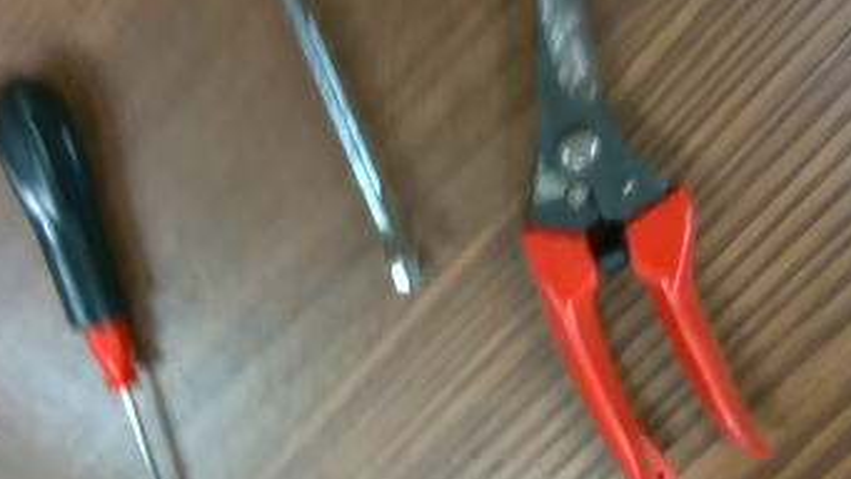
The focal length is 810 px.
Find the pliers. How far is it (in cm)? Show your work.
Position in the image: (610, 215)
Opposite edges: (525, 242), (683, 189)
Size in the image = √((683 − 525)² + (242 − 189)²) = 167 px
Real size ≈ 4.8 cm
Depth = focal length × real size ÷ size in the image = 810 × 4.8 ÷ 167 = 23.3 cm
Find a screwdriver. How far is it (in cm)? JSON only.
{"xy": [38, 153], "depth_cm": 22.6}
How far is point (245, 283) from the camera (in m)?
0.258
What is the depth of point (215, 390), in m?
0.269
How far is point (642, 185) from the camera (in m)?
0.233
